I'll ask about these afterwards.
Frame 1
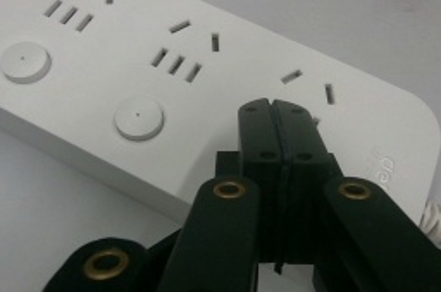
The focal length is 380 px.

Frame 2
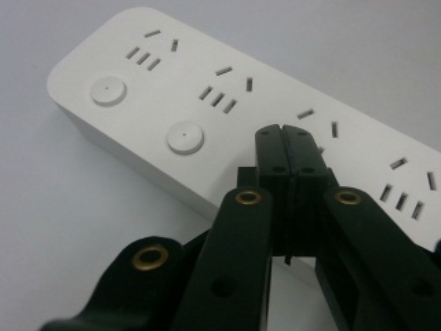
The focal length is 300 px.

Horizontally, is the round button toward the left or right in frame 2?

left

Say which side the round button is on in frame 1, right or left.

left

